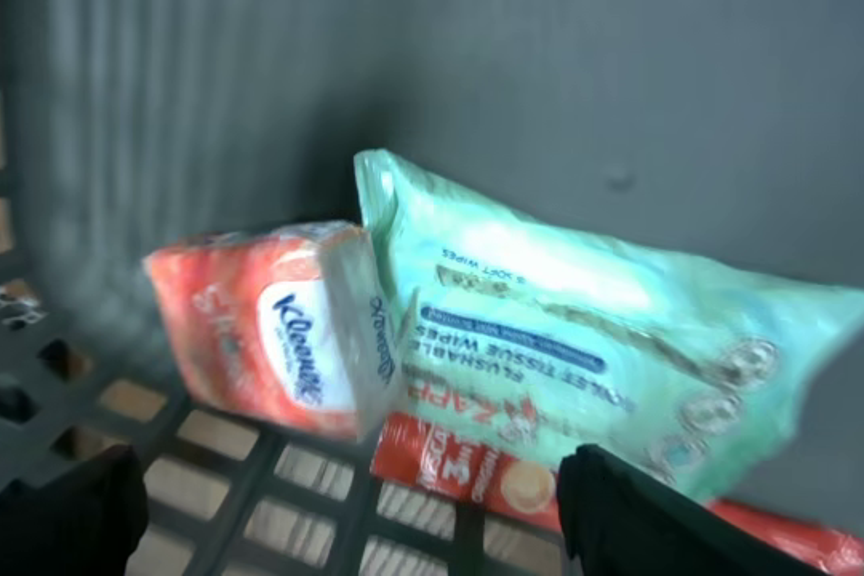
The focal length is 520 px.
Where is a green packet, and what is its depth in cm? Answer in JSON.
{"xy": [642, 351], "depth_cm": 13.1}
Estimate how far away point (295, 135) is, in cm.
15.7
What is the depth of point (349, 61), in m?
0.145
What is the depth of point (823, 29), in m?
0.118
